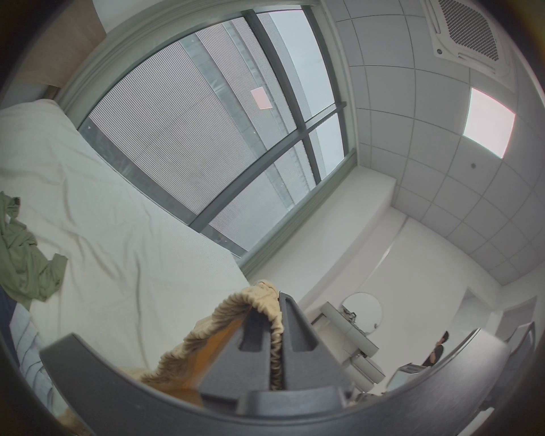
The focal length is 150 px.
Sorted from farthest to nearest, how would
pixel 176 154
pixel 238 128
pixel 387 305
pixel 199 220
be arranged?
1. pixel 387 305
2. pixel 199 220
3. pixel 238 128
4. pixel 176 154

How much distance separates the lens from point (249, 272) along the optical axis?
2.059m

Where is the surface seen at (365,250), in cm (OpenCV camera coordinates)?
(164.7, 56.7, 231.1)

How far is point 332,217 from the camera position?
214.8cm

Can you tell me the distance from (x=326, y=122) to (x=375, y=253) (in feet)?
7.413

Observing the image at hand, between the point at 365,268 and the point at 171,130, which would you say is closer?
the point at 171,130

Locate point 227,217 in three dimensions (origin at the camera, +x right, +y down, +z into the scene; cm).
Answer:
(-50.2, -0.7, 161.7)

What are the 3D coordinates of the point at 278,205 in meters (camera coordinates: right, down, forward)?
(0.075, -0.181, 1.983)

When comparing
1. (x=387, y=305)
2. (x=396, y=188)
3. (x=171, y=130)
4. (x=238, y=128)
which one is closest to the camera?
(x=171, y=130)

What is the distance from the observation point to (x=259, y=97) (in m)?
1.212

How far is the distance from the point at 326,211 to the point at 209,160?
70.52 inches

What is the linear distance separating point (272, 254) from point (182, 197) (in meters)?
1.417

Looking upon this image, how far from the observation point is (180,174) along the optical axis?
117.3cm

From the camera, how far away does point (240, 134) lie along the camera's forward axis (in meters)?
1.317

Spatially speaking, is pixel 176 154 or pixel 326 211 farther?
pixel 326 211

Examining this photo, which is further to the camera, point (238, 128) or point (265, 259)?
point (265, 259)

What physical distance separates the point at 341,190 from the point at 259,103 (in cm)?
183.0

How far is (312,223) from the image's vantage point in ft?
7.291

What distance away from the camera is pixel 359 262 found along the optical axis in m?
2.251

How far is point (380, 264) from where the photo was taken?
208.3 centimetres

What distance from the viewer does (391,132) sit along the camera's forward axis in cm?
148.8

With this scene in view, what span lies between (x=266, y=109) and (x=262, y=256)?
1832 millimetres

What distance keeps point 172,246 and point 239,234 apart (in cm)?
112.5
